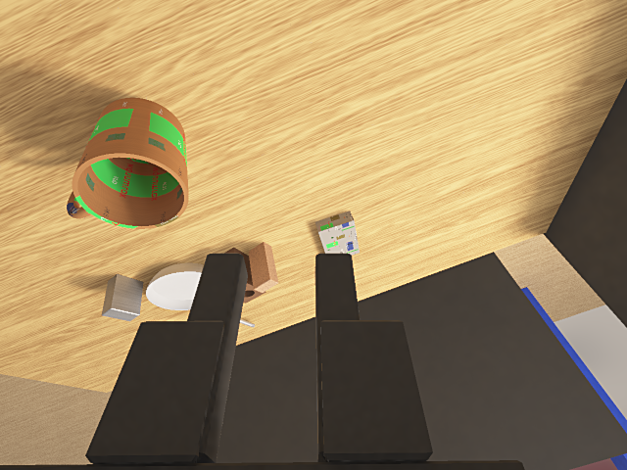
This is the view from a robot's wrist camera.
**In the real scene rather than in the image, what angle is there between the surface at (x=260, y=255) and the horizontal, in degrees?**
approximately 89°

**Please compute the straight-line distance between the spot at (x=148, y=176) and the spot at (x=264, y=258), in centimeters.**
approximately 20 cm

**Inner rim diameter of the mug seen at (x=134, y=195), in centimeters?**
approximately 8 cm

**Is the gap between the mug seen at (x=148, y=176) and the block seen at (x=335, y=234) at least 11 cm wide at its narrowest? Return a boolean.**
true

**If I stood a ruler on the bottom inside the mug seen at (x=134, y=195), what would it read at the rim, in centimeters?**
approximately 9 cm

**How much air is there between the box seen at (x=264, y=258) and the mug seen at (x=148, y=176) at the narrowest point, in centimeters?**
approximately 19 cm

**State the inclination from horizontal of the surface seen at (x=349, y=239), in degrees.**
approximately 0°

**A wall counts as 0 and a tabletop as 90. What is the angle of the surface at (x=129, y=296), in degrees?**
approximately 0°

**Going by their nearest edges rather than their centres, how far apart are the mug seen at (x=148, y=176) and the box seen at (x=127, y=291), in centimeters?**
approximately 19 cm

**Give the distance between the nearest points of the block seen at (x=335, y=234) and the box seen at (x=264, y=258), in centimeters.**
approximately 8 cm

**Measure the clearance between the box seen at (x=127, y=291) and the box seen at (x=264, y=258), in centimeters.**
approximately 17 cm

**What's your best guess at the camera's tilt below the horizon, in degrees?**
approximately 37°

